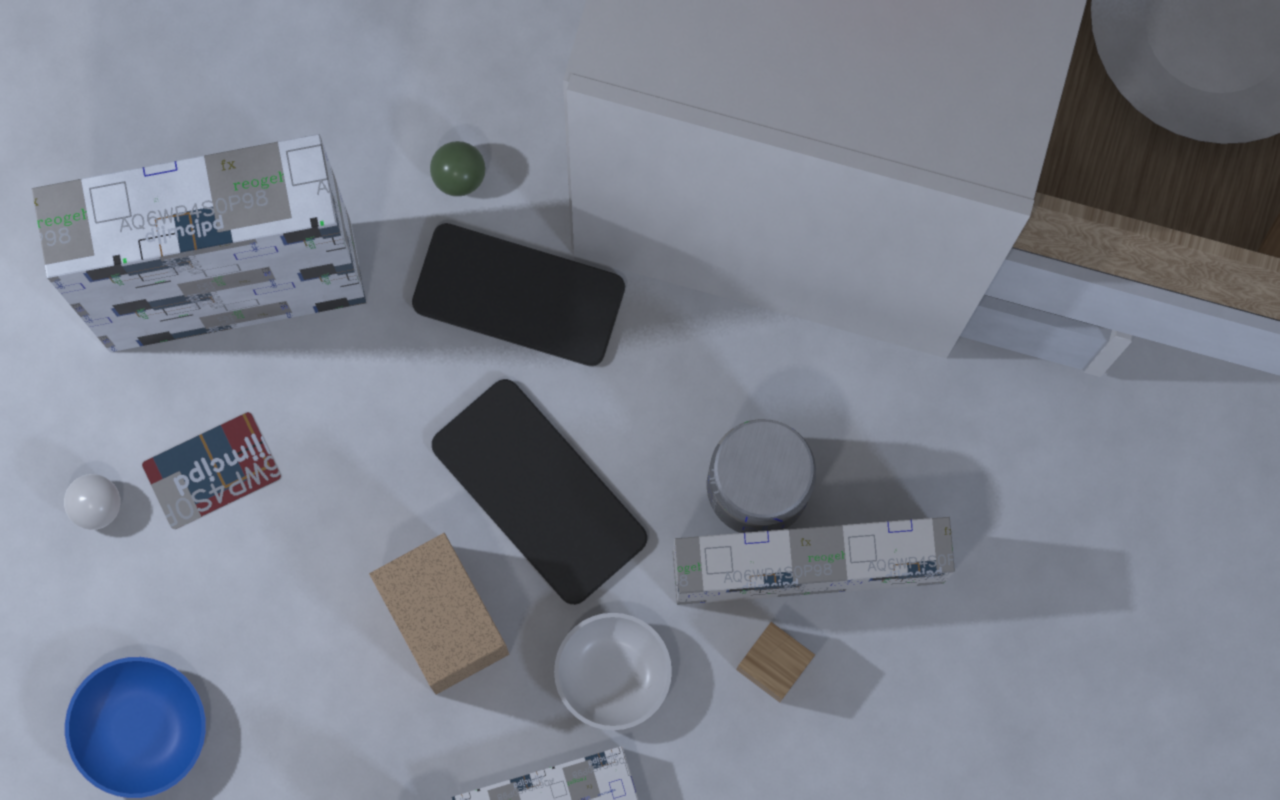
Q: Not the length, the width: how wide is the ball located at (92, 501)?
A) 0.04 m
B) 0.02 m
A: A
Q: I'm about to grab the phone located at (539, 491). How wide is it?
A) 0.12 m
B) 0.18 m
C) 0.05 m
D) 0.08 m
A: D
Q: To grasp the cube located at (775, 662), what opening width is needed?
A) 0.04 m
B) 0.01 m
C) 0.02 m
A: A
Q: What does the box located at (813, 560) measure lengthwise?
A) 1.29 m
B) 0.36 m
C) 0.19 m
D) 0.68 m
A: C
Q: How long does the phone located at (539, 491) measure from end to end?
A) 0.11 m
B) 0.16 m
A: B
